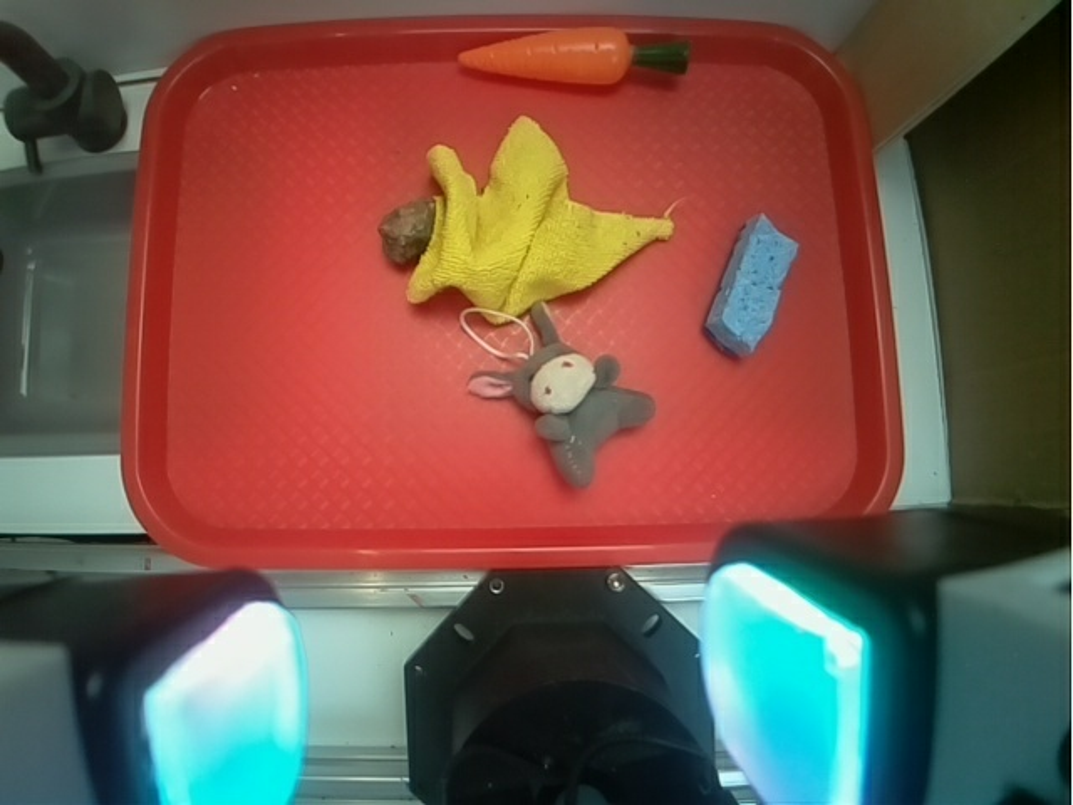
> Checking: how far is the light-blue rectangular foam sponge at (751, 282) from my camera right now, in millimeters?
286 mm
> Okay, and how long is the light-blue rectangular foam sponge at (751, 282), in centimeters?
7.3 cm
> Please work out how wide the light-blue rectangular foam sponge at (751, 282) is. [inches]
1.2 in
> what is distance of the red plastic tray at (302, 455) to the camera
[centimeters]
29.6 cm
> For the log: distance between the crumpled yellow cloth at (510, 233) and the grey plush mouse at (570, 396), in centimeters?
8.8 cm
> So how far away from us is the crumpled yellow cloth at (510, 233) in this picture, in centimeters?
27.7 cm
